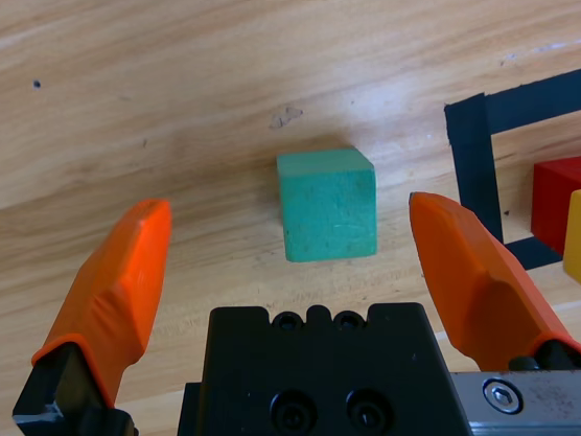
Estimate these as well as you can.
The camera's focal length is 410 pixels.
Looking at the picture, what's the actual width of the green cube at (328, 202), in centimetres?
3.9 centimetres, roughly.

What is the distance between the camera and the green cube at (328, 202), in centimetres?
That's 17.3 centimetres.

